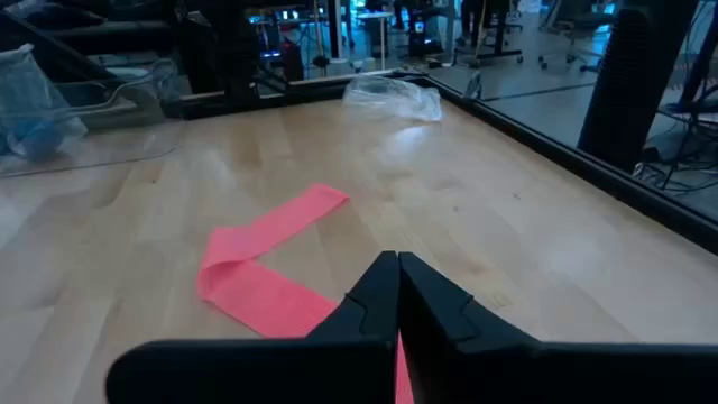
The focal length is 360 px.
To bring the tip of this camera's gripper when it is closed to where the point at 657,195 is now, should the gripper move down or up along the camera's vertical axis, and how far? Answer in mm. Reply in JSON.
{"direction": "up", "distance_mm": 26}

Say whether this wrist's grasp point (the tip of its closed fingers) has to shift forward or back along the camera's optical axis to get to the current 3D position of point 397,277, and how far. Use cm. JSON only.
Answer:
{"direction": "back", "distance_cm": 2.3}

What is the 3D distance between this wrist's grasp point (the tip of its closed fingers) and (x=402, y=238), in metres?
0.226

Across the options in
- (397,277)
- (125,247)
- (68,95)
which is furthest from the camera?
(68,95)

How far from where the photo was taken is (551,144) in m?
0.452

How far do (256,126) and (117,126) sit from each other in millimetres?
253

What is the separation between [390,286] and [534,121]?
2.905m

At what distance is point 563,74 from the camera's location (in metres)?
3.620

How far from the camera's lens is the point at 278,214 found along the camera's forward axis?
37.6 cm

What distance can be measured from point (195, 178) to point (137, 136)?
0.704 ft

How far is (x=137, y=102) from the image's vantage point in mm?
618

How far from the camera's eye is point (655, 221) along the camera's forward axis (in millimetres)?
336

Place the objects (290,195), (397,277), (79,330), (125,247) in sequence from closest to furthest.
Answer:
1. (397,277)
2. (79,330)
3. (125,247)
4. (290,195)

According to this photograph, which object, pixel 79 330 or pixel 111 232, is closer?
pixel 79 330

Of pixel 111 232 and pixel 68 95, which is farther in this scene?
pixel 68 95

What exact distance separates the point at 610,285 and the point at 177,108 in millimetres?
678

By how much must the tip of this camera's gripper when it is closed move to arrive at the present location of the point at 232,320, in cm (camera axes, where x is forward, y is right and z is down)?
(15.4, -10.4, 6.5)

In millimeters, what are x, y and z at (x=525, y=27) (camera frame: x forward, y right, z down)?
(4377, 1974, -2133)

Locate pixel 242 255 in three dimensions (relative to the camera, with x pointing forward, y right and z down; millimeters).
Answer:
(325, -106, 46)

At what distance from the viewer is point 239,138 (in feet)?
1.815

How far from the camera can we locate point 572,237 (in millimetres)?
323

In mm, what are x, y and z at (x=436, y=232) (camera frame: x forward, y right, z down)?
(337, 69, 26)

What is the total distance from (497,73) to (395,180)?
12.488ft

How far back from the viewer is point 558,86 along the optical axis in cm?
323.9

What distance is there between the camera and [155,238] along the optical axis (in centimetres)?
35.2

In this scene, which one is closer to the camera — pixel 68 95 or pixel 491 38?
pixel 68 95

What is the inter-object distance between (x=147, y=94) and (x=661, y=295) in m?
0.725
